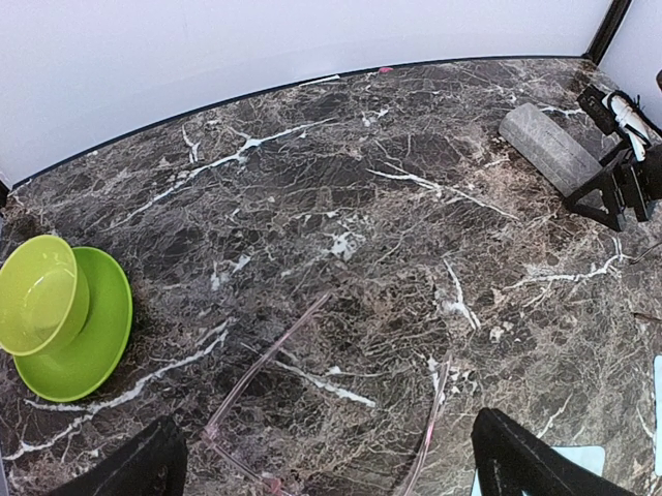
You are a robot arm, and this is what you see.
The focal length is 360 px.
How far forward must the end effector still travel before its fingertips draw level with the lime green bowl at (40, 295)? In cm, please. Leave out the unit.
16.5
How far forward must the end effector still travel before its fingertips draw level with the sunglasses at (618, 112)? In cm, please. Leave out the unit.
22.9
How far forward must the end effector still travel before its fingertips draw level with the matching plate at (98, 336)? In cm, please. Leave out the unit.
14.8
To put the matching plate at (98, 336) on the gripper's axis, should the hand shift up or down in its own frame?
down
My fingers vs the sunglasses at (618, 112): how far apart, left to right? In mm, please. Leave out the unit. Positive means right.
+298
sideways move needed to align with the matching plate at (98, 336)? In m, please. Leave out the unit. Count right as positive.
-0.202
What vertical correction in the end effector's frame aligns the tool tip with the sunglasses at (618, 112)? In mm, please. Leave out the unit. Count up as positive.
+112
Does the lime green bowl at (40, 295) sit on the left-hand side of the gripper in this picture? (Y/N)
Y.
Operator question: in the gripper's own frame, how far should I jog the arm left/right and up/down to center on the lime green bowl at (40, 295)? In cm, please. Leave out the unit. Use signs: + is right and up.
[-27.9, -6.4]
